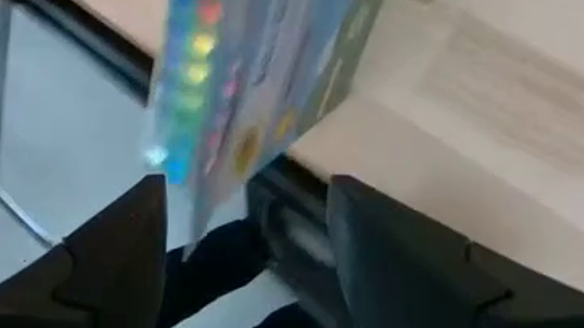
Does pixel (418, 238) fall at a range of less than 1 in from the camera? Write 1 for yes and 0 for no.
Answer: 0
does pixel (531, 83) sit closer to the lens than pixel (198, 164) does
Write 1 for yes and 0 for no.
Answer: 0
Let me know the depth of pixel (576, 115).
Answer: Close to 7.3 in.
delta depth pixel (351, 75) vs pixel (54, 260)?
Answer: Pixel (351, 75) is farther by 5.7 in.
Give the 3D distance separating pixel (418, 238) and pixel (558, 70).
Answer: Roughly 5.0 in.
Guess how far pixel (558, 70) is from the lens.
Answer: I'd say 7.2 in.
